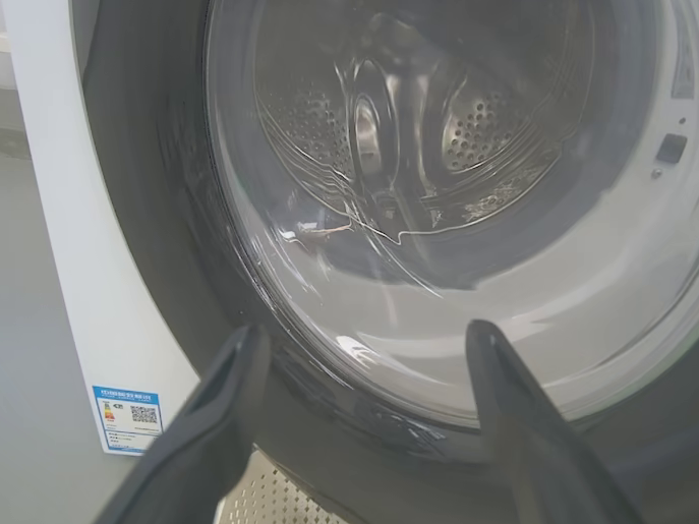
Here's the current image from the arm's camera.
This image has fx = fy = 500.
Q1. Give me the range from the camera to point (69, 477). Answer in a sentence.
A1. Judging by eye, point (69, 477) is 58.0 cm from the camera.

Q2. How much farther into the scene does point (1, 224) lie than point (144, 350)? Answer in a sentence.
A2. Point (1, 224) is more remote from the camera than point (144, 350) by 46.4 cm.

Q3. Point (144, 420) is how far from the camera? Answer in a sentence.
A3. Point (144, 420) sits 55.3 cm from the camera.

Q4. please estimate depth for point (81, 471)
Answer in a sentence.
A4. From where the picture was taken, point (81, 471) is about 58.7 cm away.

